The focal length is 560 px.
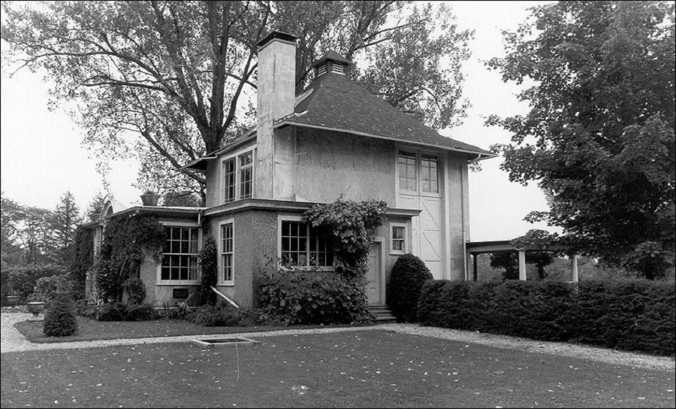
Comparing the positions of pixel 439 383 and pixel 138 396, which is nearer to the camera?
pixel 138 396

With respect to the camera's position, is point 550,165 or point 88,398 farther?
point 550,165

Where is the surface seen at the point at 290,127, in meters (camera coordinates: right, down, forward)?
(-1.41, -2.28, 16.59)

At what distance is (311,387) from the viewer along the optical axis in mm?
6453

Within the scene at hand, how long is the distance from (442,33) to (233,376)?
483 inches

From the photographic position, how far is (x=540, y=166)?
1370cm

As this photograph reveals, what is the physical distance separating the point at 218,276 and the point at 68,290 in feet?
19.3

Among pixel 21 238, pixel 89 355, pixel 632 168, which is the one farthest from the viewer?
pixel 632 168

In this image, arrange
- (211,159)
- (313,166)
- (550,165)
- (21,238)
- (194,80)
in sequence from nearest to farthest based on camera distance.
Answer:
1. (21,238)
2. (194,80)
3. (550,165)
4. (313,166)
5. (211,159)

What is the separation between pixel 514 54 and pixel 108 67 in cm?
1193

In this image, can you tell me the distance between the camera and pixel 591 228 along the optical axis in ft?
42.7

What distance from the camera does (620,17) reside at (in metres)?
11.8

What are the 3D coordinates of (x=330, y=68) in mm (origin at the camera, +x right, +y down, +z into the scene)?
(-258, -4932, 20312)

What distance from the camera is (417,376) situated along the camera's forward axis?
743 centimetres

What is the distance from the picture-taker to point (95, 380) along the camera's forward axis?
6.34 metres

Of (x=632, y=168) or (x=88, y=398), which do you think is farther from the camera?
(x=632, y=168)

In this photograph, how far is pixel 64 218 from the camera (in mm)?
15883

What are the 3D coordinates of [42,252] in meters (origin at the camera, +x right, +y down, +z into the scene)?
(-3.99, 0.64, 7.58)

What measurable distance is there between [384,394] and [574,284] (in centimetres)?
679

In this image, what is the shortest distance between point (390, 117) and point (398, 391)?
14.1 metres

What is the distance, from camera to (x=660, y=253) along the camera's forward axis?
1099cm

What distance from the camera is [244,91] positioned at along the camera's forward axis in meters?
19.5

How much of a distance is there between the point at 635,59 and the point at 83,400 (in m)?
11.9
